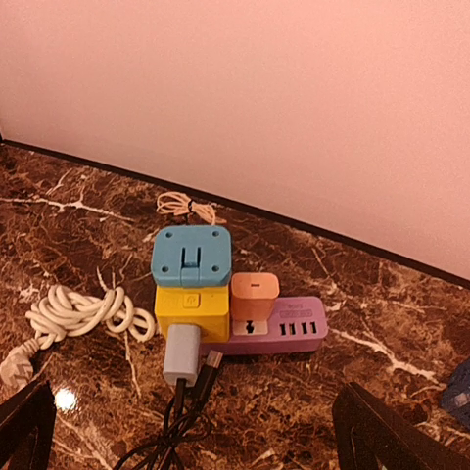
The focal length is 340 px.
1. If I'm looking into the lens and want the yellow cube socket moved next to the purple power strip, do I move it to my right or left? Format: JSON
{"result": "left"}
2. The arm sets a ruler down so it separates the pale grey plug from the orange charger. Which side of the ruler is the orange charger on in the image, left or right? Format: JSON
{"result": "right"}
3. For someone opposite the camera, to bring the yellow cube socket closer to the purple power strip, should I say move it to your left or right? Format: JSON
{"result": "left"}
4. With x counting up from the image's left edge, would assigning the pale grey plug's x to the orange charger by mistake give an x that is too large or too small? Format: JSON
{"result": "too small"}
